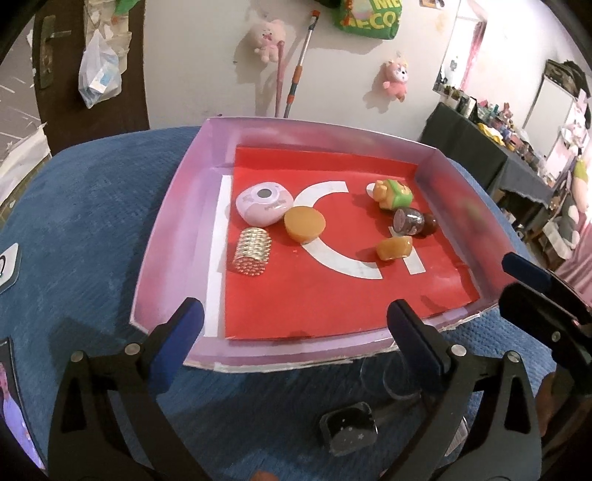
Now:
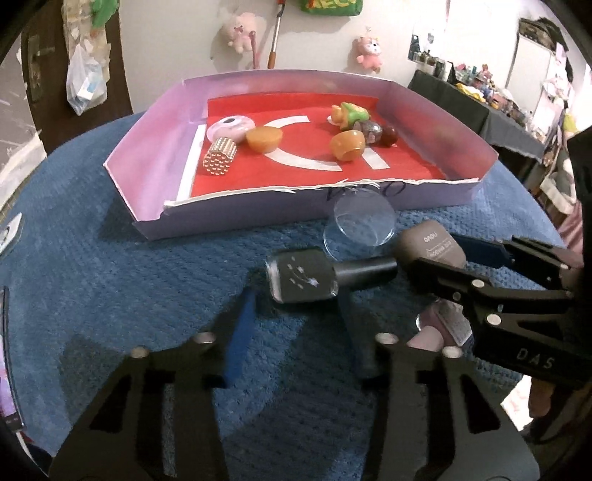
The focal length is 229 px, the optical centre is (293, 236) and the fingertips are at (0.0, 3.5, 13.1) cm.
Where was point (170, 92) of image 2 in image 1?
[196, 140]
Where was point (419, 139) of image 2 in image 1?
[450, 216]
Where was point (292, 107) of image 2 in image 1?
[329, 169]
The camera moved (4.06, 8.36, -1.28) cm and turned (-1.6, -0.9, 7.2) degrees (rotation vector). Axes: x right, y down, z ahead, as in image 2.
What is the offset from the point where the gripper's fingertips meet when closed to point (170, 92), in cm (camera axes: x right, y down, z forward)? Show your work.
Match in image 1: (196, 140)
Lens distortion: too large to triangulate
Estimated depth ≈ 18.8 cm
Right of the camera ≈ -13.6 cm
Down from the camera ≈ -15.8 cm
Offset = (right, down, depth) - fingertips = (-13.6, -15.8, 18.8) - (0.0, 3.5, 13.1) = (-13.6, -19.3, 5.7) cm
Would the fingertips close on that exact spot? no
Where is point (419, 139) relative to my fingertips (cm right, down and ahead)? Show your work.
Match in image 1: (450, 216)
Lens distortion: too large to triangulate
Estimated depth ≈ 25.7 cm
Right of the camera ≈ 17.1 cm
Down from the camera ≈ -13.2 cm
Offset = (right, down, depth) - fingertips = (17.1, -13.2, 25.7) - (0.0, 3.5, 13.1) = (17.1, -16.7, 12.6) cm
Would the fingertips close on that exact spot? no
